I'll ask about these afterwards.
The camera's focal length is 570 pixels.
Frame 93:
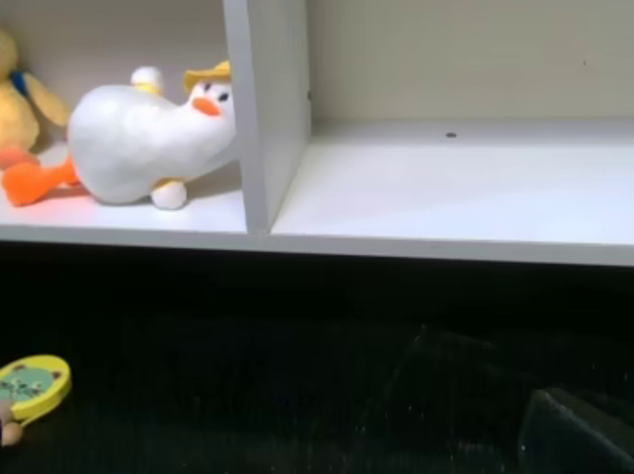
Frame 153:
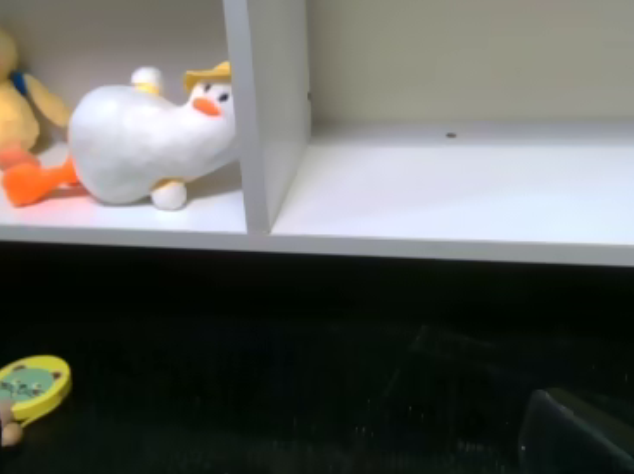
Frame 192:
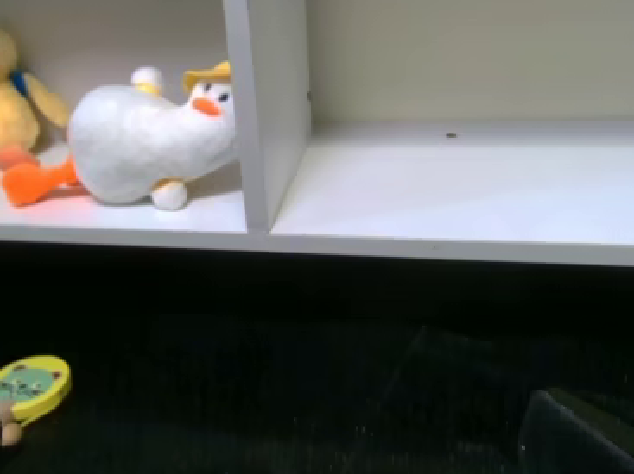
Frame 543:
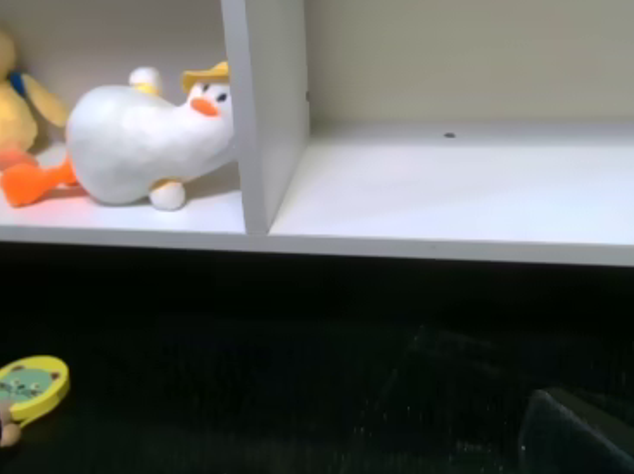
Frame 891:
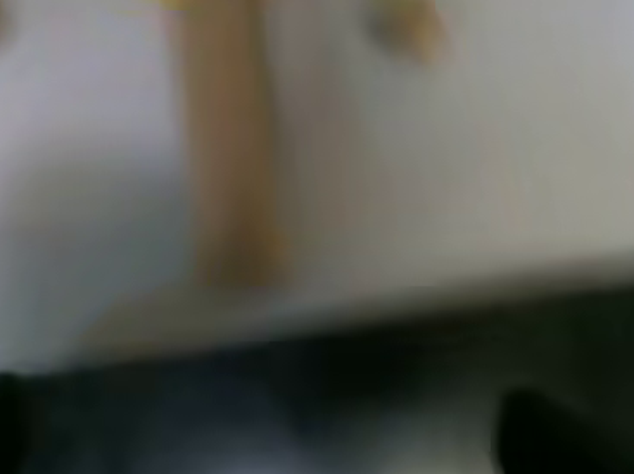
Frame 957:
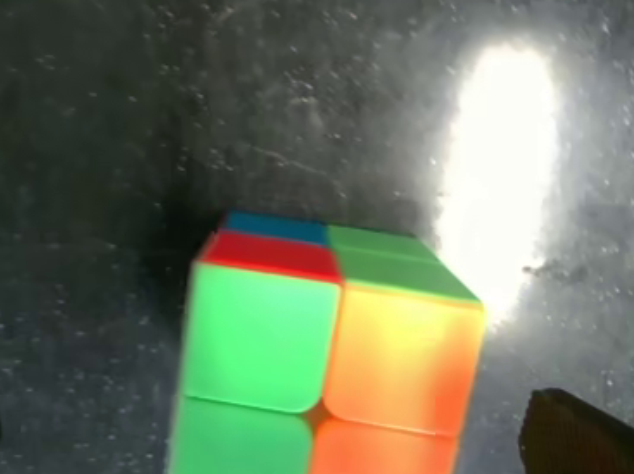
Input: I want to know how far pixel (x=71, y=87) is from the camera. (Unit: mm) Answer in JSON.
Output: {"estimate_mm": 139}
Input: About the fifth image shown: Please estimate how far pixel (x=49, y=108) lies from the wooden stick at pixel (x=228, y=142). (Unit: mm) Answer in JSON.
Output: {"estimate_mm": 39}
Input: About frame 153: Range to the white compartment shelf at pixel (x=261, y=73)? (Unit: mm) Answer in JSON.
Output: {"estimate_mm": 294}
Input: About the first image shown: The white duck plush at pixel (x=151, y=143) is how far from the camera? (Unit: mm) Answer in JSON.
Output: {"estimate_mm": 322}
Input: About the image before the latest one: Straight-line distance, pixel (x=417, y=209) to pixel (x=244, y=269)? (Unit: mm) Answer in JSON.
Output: {"estimate_mm": 34}
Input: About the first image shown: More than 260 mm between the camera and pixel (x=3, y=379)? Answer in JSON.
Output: {"estimate": true}
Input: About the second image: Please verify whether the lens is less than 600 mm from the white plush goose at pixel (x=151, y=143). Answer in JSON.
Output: {"estimate": true}
